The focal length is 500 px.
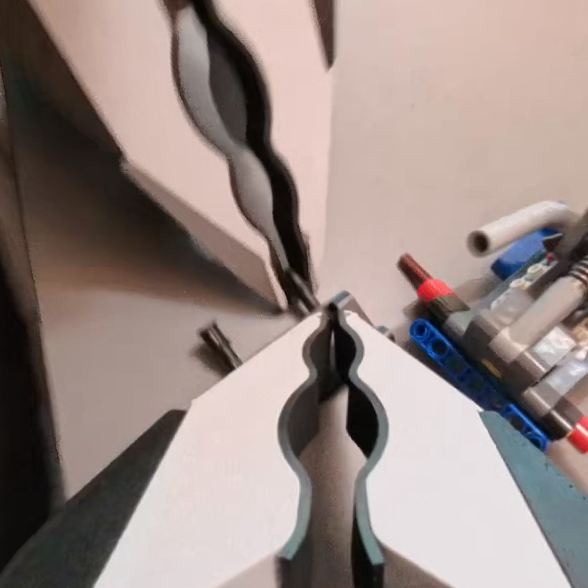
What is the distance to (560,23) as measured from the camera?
0.254 meters

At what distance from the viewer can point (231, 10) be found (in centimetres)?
13.6

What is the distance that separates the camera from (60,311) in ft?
0.542

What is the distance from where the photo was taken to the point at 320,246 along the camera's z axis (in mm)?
166

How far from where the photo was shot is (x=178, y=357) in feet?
0.533

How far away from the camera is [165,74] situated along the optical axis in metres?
0.134

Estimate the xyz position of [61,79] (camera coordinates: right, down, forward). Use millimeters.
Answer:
(-52, -47, 127)

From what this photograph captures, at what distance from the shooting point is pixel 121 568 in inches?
2.54

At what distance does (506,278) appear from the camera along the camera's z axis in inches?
6.83

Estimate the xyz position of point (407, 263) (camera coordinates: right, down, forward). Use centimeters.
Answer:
(4.1, -0.9, 18.1)

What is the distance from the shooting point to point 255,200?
0.638ft
